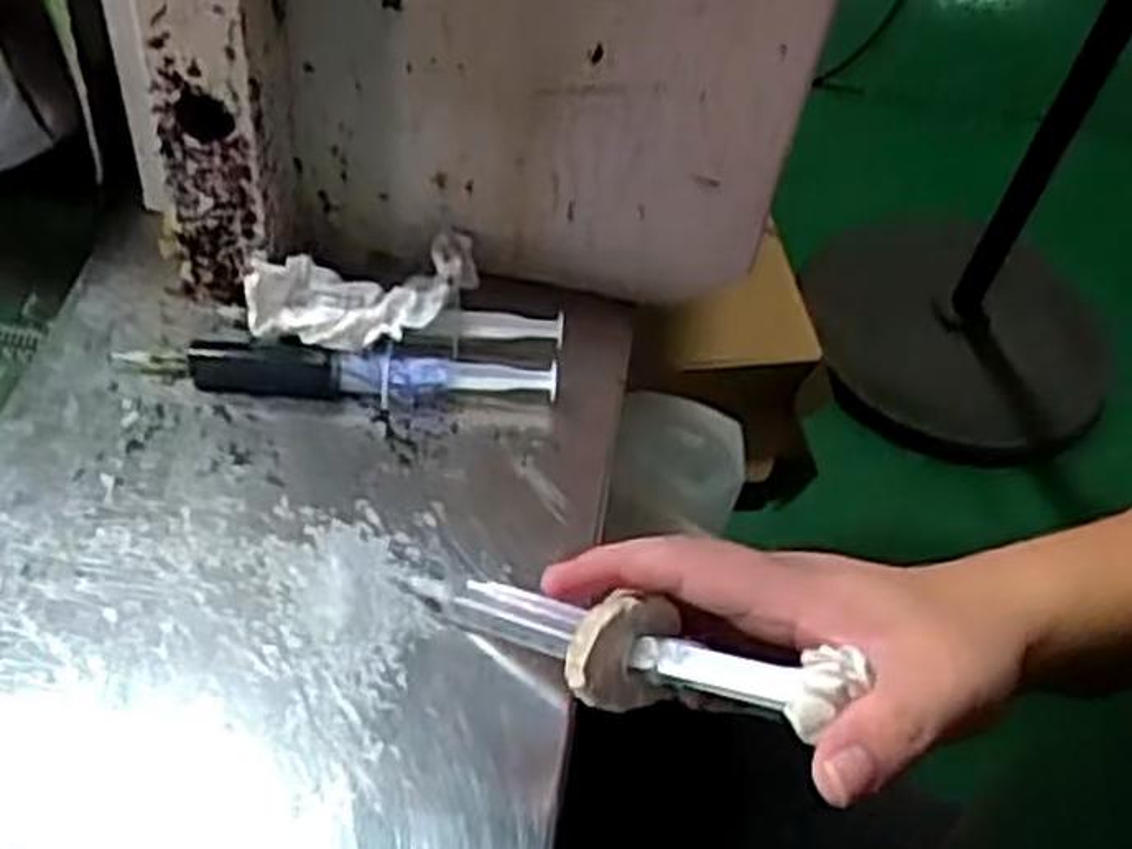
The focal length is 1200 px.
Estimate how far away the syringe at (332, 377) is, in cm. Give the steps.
Opposite edges: (113, 358), (557, 391)
True span: about 18.1 cm
Span in the image = sqrt((557 - 113)^2 + (391 - 358)^2) = 445 px
Distance = focal length * true span / span in the image = 1200 * 18.1 / 445 = 48.8 cm
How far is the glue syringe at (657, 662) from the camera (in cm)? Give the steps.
Opposite edges: (402, 585), (868, 665)
True span: about 14.9 cm
Span in the image = sqrt((868 - 402)^2 + (665 - 585)^2) = 473 px
Distance = focal length * true span / span in the image = 1200 * 14.9 / 473 = 37.8 cm
